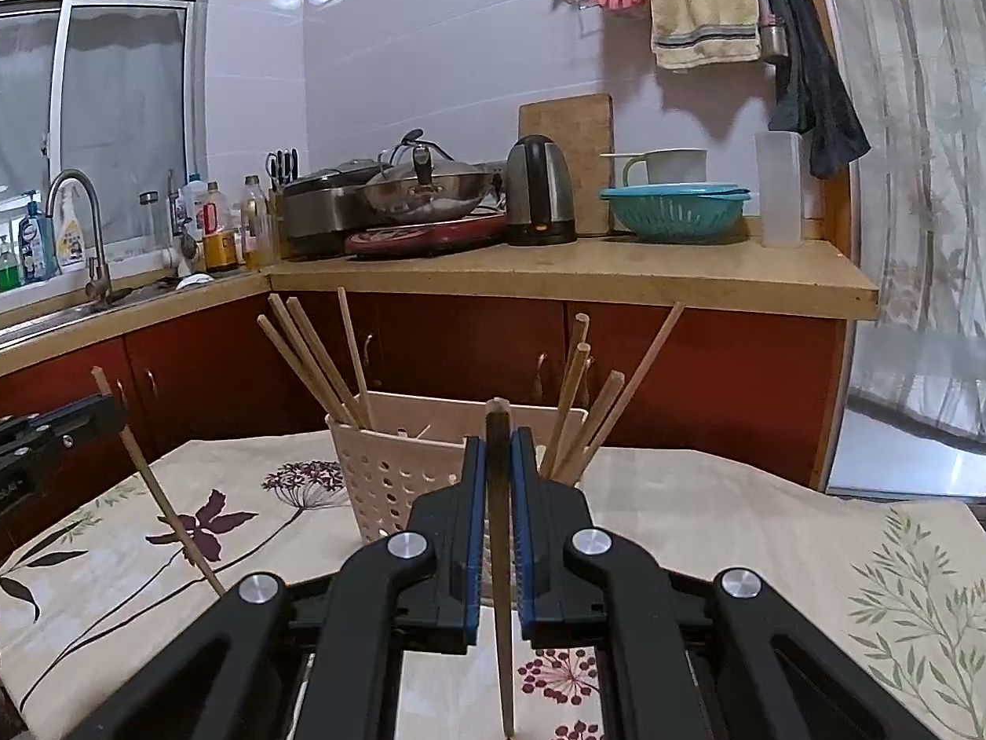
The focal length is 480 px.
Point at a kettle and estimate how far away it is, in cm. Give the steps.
Position in the image: (537, 174)
Edge pixels: (505, 191), (570, 187)
Span in the image = √((570 - 505)² + (191 - 187)²) = 65 px
True span ≈ 13.6 cm
Distance from the camera = focal length × true span / span in the image = 480 × 13.6 / 65 = 100.4 cm
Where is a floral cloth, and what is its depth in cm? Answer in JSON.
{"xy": [275, 500], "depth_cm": 47.8}
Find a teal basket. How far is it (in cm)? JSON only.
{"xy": [659, 210], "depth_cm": 83.4}
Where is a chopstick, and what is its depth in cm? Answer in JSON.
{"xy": [105, 390], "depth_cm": 17.4}
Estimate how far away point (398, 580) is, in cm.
7.1
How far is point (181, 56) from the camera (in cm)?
133.2
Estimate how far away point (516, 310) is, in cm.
70.2
